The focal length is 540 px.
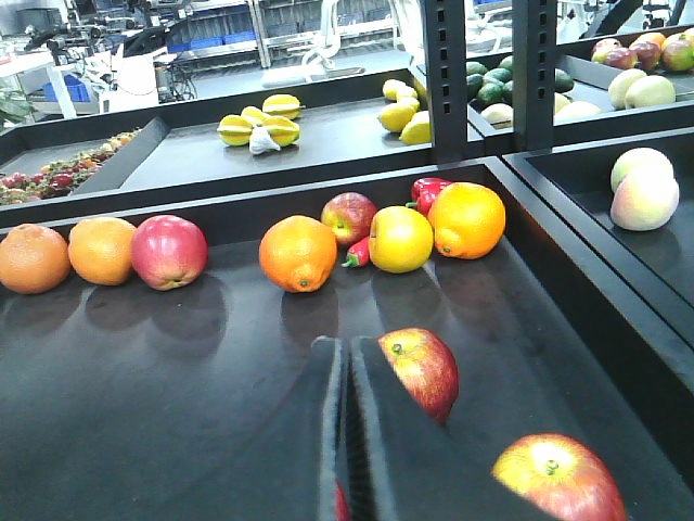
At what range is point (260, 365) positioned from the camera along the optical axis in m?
0.553

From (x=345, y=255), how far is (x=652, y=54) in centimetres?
109.4

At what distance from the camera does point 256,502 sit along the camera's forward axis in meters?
0.061

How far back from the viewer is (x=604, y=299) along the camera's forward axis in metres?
0.465

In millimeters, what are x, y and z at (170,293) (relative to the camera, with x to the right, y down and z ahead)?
(-247, 67, 711)

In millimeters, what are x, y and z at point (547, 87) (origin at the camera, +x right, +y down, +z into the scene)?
(268, -221, 773)

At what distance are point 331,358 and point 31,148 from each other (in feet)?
5.779

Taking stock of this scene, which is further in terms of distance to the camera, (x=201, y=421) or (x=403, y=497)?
(x=201, y=421)

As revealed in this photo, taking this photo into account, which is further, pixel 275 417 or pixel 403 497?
pixel 275 417

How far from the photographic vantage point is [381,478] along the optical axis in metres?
0.068

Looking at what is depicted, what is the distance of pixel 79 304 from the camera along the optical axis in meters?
0.720

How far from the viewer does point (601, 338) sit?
47.7cm

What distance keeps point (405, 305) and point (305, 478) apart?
0.552 metres

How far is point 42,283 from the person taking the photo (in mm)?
744

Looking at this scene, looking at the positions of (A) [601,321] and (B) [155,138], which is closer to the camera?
(A) [601,321]

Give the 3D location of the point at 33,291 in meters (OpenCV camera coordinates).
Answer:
(-0.451, 0.067, 0.748)

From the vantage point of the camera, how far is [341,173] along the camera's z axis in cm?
90.0

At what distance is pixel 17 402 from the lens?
0.550 metres

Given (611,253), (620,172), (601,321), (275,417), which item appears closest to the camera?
(275,417)

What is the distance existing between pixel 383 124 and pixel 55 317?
77.3 cm

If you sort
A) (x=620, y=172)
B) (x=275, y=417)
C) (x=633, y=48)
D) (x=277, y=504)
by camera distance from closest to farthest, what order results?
1. (x=277, y=504)
2. (x=275, y=417)
3. (x=620, y=172)
4. (x=633, y=48)

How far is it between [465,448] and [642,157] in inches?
19.67

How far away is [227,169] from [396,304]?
660mm
